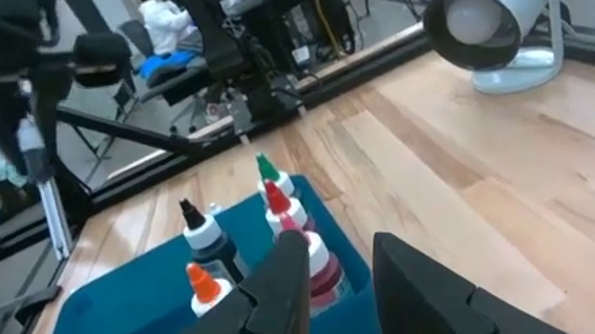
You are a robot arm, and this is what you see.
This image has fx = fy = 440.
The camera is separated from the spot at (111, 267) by 22.4 inches.
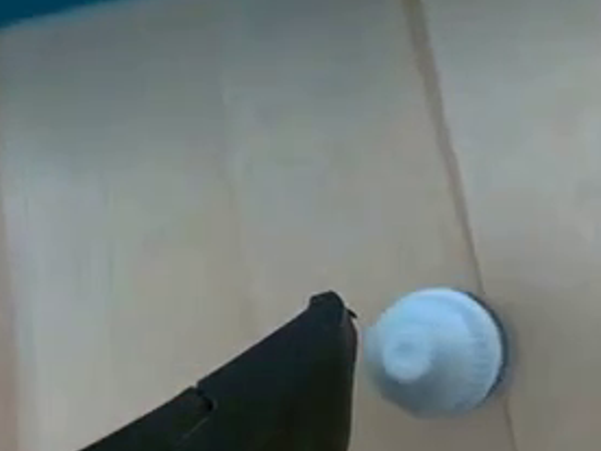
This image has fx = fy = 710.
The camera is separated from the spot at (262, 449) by 2.8 inches.
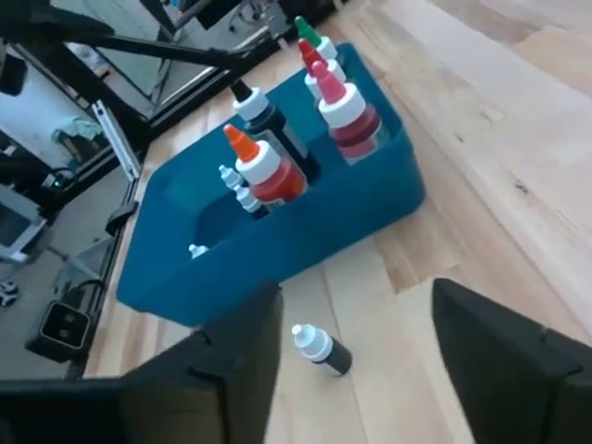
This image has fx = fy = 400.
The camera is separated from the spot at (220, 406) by 2.4 inches.
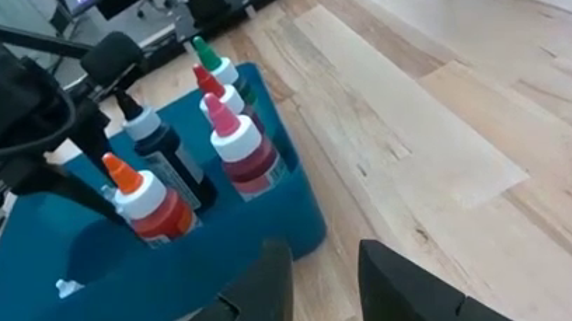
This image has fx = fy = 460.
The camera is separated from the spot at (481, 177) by 11.3 inches.
